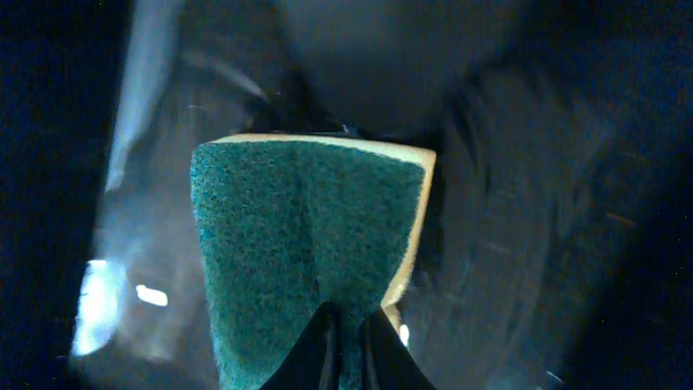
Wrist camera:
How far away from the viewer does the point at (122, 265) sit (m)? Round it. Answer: About 0.12 m.
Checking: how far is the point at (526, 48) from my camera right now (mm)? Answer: Maybe 104 mm.
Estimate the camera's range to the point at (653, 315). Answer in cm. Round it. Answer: About 11 cm.
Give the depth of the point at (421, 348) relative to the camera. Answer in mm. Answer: Its depth is about 130 mm.
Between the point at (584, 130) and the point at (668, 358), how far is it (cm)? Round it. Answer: Around 7 cm.
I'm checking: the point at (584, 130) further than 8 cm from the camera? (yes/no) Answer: yes
